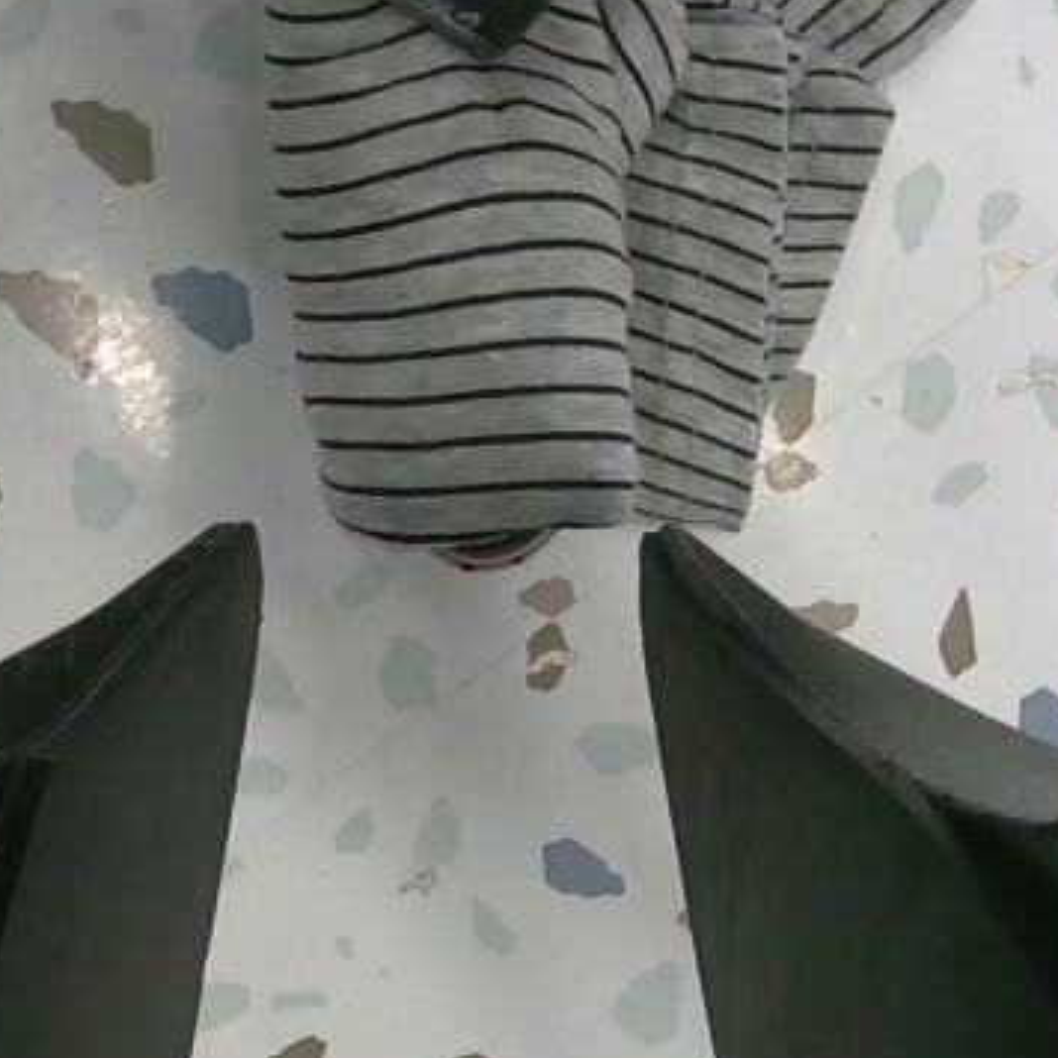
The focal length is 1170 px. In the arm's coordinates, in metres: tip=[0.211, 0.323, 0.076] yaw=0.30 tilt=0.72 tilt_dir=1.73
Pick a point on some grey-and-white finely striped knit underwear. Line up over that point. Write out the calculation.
Grey-and-white finely striped knit underwear: pixel (566, 248)
Where the gripper would land: (437, 533)
Error right in the image ~ 0.018 m
Error up in the image ~ 0.037 m
Image right, in the arm's axes = (cos(yaw), sin(yaw)) = (cos(0.30), sin(0.30)) = (0.955, 0.296)
Image up, in the arm's axes = (-sin(yaw), cos(yaw)) = (-0.296, 0.955)
Move = error right * image right + error up * image up = 0.018 * (0.955, 0.296) + 0.037 * (-0.296, 0.955) = (0.006, 0.041) m
Goal = tip + move = (0.211, 0.323) + (0.006, 0.041) = (0.217, 0.364) m
Length of the move = sqrt(0.006**2 + 0.041**2) = 0.041 m
Lined up to begin with (within 0.02 m)? 0.041 >= 0.02, so no
